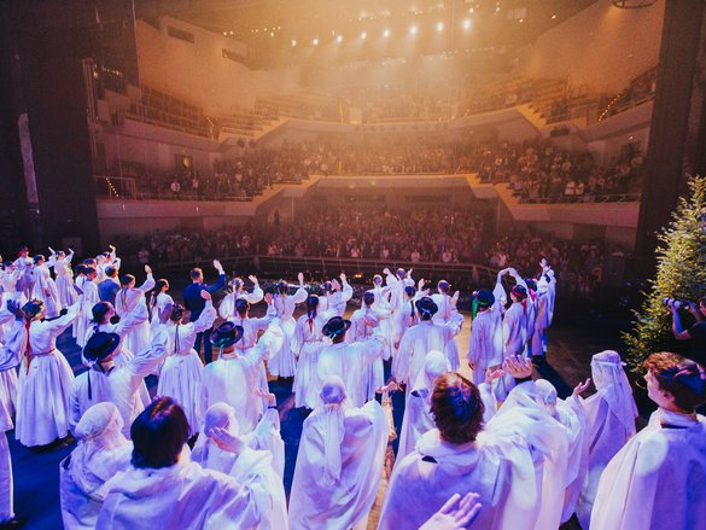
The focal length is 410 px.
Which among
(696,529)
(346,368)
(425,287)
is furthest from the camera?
(425,287)

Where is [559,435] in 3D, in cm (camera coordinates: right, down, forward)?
(129, 106, 254)

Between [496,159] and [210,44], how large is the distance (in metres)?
17.4

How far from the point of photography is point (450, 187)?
23377 mm

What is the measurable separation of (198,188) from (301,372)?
16809 millimetres

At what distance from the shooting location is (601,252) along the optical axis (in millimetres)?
13200

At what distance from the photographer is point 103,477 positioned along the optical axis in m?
2.52

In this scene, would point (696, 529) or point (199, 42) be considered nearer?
point (696, 529)

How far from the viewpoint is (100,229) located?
714 inches

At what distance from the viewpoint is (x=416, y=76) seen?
84.6 ft

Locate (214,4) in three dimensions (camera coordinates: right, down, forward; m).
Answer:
(-4.37, -8.23, 13.01)

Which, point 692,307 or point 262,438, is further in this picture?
point 692,307

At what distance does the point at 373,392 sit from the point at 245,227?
20035mm

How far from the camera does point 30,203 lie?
1565 centimetres

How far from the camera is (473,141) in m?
22.5

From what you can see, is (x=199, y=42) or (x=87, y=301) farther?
(x=199, y=42)

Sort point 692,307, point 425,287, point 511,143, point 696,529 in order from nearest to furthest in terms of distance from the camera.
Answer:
1. point 696,529
2. point 692,307
3. point 425,287
4. point 511,143

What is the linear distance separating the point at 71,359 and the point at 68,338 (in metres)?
1.73

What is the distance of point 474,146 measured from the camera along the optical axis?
21.9m

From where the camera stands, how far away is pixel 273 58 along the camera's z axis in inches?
972

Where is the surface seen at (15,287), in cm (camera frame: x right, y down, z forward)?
(-811, 55, 998)

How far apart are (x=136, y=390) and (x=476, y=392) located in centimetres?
359

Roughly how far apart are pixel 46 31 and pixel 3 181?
18.6ft
